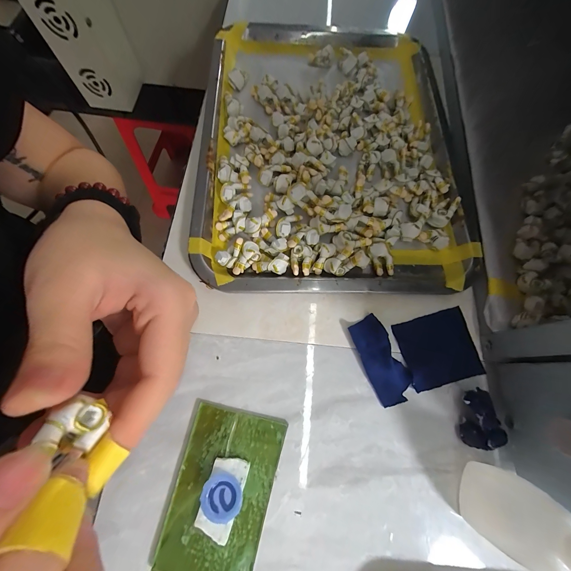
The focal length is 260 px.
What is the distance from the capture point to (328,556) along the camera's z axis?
173 millimetres

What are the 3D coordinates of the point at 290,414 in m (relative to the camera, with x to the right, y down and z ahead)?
(0.004, 0.101, 0.200)

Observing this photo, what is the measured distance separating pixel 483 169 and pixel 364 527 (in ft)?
1.090

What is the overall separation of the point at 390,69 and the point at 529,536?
453 millimetres

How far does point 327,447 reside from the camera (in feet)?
0.640

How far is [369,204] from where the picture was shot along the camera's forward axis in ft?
0.792

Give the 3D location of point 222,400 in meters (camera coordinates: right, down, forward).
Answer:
(-0.050, 0.091, 0.202)

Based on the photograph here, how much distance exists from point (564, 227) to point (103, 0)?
71.0cm

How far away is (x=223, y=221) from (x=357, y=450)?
223 mm

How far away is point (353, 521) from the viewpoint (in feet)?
0.592

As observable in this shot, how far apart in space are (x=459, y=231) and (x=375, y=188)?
95mm

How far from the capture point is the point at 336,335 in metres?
0.223

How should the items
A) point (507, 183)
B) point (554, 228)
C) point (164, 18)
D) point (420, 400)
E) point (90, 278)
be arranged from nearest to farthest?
point (90, 278) → point (420, 400) → point (554, 228) → point (507, 183) → point (164, 18)

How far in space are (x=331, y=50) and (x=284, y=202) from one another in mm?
224

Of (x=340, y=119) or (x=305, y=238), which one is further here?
(x=340, y=119)

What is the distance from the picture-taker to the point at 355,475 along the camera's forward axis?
0.190 meters

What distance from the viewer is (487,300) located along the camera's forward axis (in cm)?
21.9

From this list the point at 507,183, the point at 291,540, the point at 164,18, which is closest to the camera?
the point at 291,540

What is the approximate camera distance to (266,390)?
206mm

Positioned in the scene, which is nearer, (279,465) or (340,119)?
(279,465)

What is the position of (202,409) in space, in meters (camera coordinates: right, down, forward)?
(-0.064, 0.095, 0.196)

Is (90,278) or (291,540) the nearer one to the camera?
(90,278)

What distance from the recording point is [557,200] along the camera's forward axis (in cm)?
23.8
